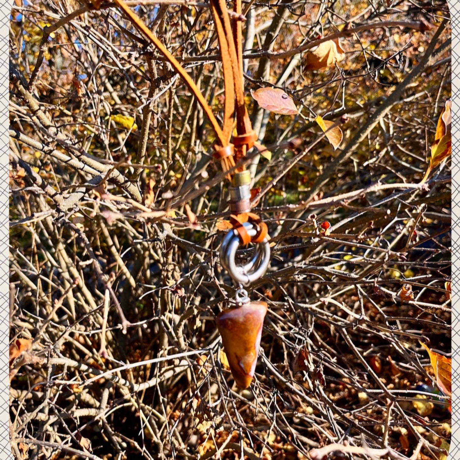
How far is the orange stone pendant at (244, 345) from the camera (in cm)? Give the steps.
Edges: (259, 301), (242, 388)
Real span ≈ 3.8 cm
Span in pixels = √((259 − 242)² + (388 − 301)²) = 89 px
Focal length ≈ 520 px
Distance = focal length × real span ÷ span in pixels = 520 × 3.8 ÷ 89 = 22.2 cm
